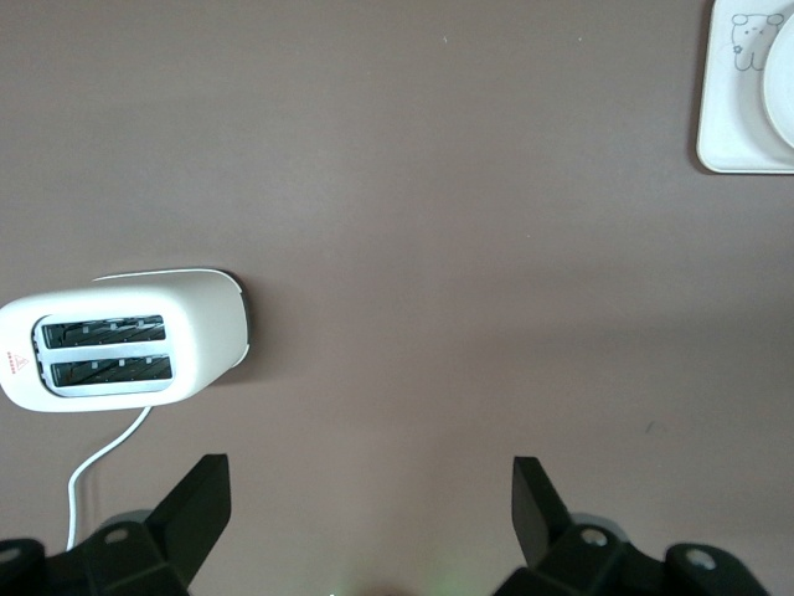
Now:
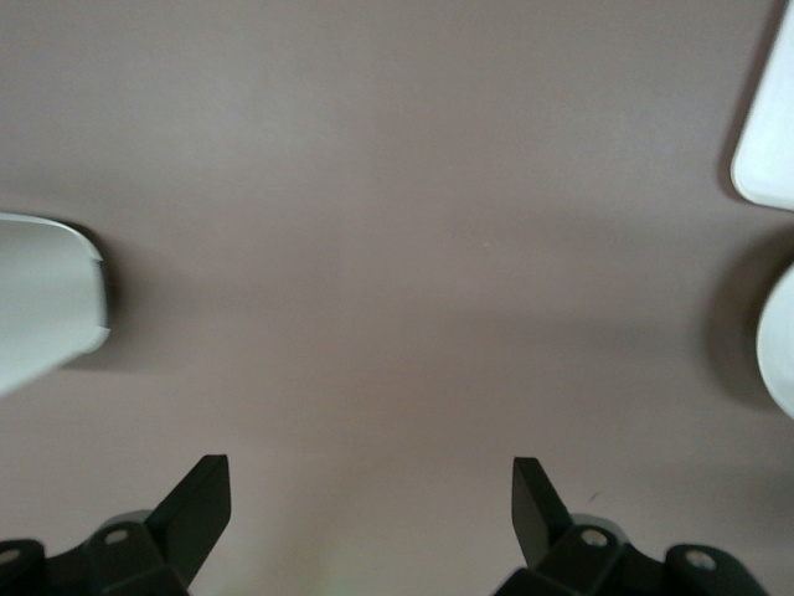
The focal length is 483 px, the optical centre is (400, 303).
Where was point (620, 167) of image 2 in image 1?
[616, 163]
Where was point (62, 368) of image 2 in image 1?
[213, 383]
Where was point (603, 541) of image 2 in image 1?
on the gripper
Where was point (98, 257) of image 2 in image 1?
[241, 291]
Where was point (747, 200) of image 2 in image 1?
[715, 172]
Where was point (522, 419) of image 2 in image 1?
[578, 370]
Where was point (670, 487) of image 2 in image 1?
[710, 410]
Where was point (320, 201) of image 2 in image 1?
[400, 224]
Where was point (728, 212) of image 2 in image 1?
[704, 184]
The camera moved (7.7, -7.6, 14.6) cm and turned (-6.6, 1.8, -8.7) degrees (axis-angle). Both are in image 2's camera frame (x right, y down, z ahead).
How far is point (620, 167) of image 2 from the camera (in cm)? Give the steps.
Same point in image 1: (616, 163)
Lens distortion: small
Without the rotation = (616, 163) rotated by (6.6, -1.8, 8.7) degrees = (629, 138)
Disparity in y = 138 - 167 = -29 px
Pixels from centre = 138 - 303 = -165 px
Depth = (focal length * move down - pixels from centre * move ahead) / disparity = (483 * (-7.6) - (-165) * 14.6) / (-29) = (-3670.8 - (-2409)) / (-29) = -1261.8 / (-29) = 43.5 cm
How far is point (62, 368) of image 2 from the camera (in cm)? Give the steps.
Same point in image 1: (213, 383)
Lens distortion: small
Without the rotation = (213, 383) rotated by (6.6, -1.8, 8.7) degrees = (191, 297)
Disparity in x = 191 - 62 = 129 px
Pixels from centre = 191 - 400 = -209 px
Depth = (focal length * move right - pixels from centre * move ahead) / disparity = (483 * 7.7 - (-209) * 14.6) / 129 = (3719.1 - (-3051.4)) / 129 = 6770.5 / 129 = 52.5 cm
